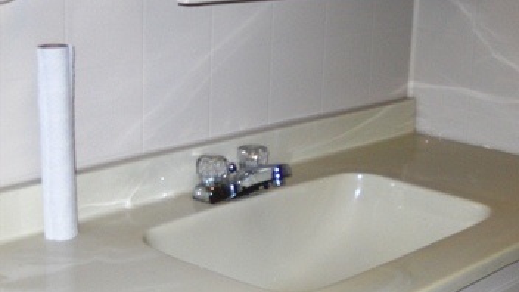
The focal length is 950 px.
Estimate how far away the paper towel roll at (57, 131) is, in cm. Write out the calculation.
Endpoints: (53, 44), (60, 242)
True span ≈ 28.0 cm
Apparent span = √((60 - 53)² + (242 - 44)²) = 198 px
Distance from the camera = focal length · true span / apparent span = 950 · 28.0 / 198 = 134.3 cm
